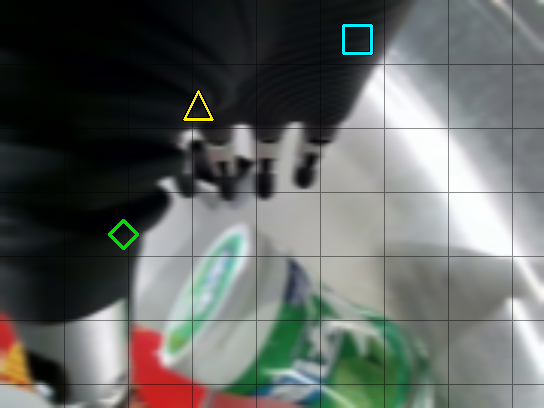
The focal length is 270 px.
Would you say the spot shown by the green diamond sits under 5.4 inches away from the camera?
yes
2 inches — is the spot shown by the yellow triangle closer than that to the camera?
no
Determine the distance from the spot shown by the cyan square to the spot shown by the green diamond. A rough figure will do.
About 3 inches.
